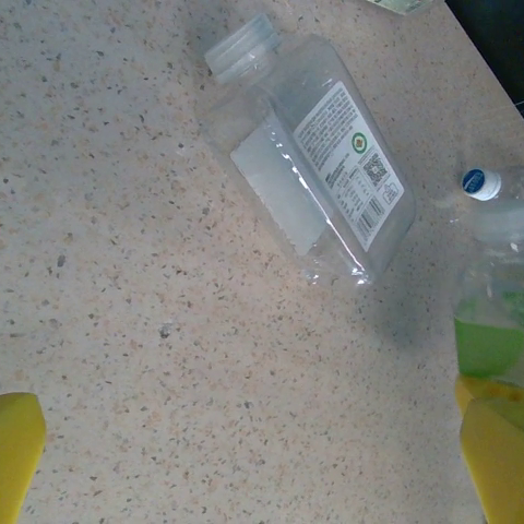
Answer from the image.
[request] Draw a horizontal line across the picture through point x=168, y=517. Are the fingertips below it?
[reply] No.
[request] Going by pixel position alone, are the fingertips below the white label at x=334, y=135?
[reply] Yes.
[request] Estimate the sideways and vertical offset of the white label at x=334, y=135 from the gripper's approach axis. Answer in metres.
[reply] Right 0.05 m, up 0.03 m.
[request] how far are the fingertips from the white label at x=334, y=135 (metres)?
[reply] Around 0.19 m.
